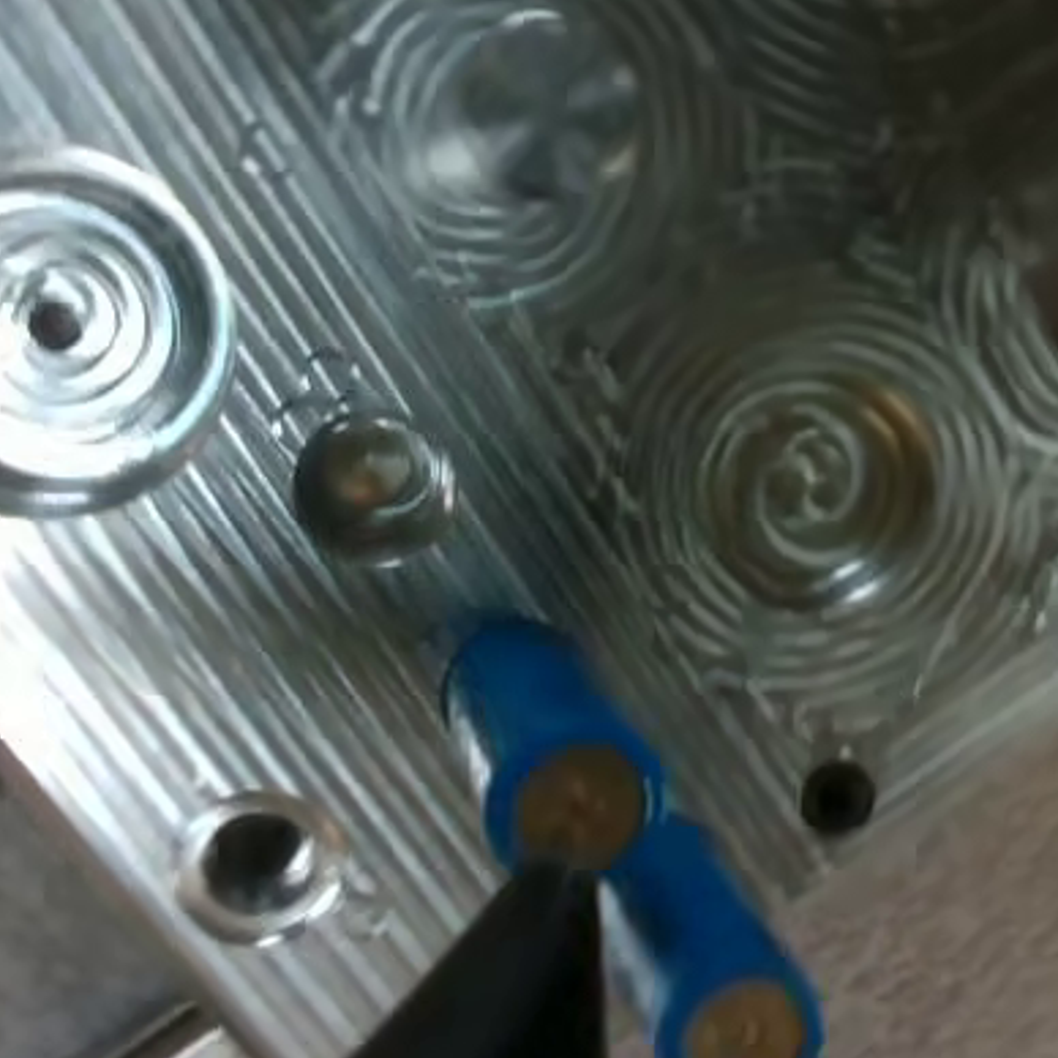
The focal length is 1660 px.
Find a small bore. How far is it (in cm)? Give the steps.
Pixel: (841, 789)
Edges: (837, 762), (837, 835)
Apparent size = 835 - 762 = 73 px
Real size ≈ 1.0 cm
Distance from the camera = focal length · real size / apparent size = 1660 · 1.0 / 73 = 22.7 cm
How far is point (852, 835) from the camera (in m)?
0.221
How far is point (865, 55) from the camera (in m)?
0.201
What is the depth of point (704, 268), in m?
0.201
